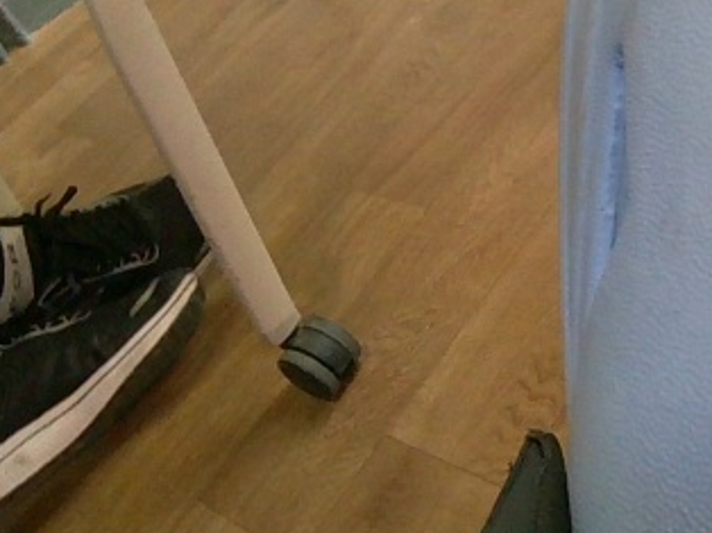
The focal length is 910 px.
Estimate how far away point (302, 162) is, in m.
0.968
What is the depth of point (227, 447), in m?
0.728
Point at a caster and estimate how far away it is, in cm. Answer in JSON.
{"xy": [323, 352], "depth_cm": 69.6}
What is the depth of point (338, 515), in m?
0.639
